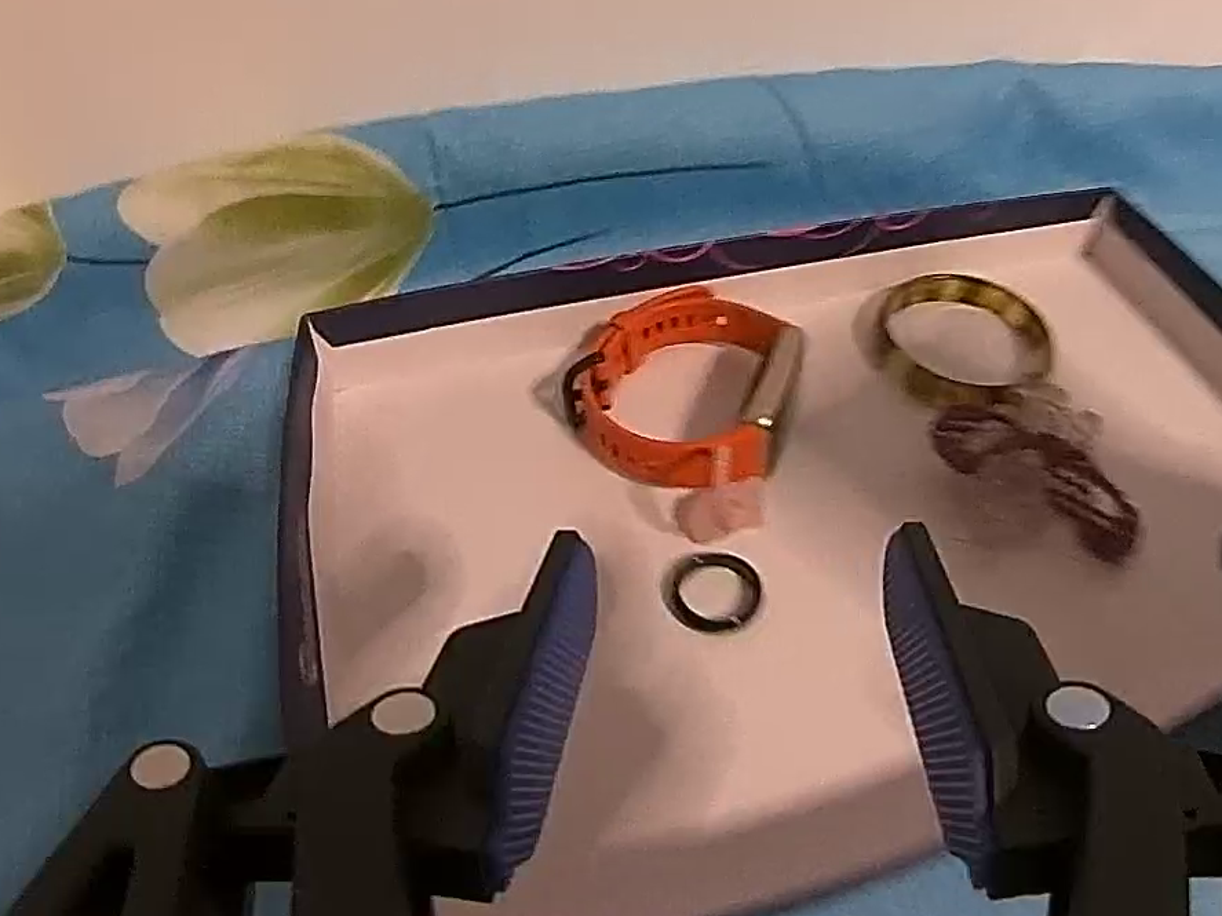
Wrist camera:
A gripper closing on the orange watch needs an opening of about 6.2 cm.
The blue floral cloth lies at roughly 20.1 cm from the camera.
